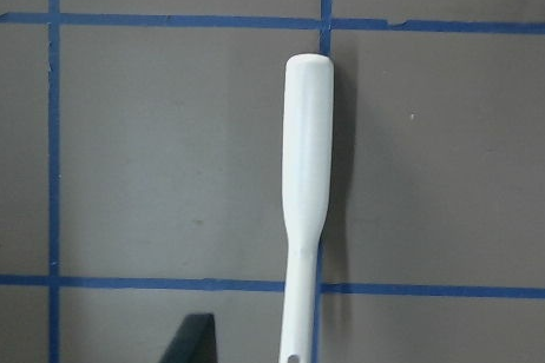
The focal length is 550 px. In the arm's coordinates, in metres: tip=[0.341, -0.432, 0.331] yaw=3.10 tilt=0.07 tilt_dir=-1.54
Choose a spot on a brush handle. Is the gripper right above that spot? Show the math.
Brush handle: pixel (308, 91)
Spot straight below the gripper: (356, 183)
Gap right in the picture ≈ -0.036 m
Gap up in the picture ≈ 0.082 m
Picture right, in the arm's axes = (cos(yaw), sin(yaw)) = (cos(3.10), sin(3.10)) = (-0.999, 0.042)
Picture up, in the arm's axes = (-sin(yaw), cos(yaw)) = (-0.042, -0.999)
Move = gap right × picture right + gap up × picture up = -0.036 × (-0.999, 0.042) + 0.082 × (-0.042, -0.999) = (0.033, -0.083) m
New position = tip + move = (0.341, -0.432) + (0.033, -0.083) = (0.374, -0.515) m
Distance to move = √(0.033² + (-0.083)²) = 0.089 m
Lined up (within 0.02 m)? 0.089 ≥ 0.02, so no
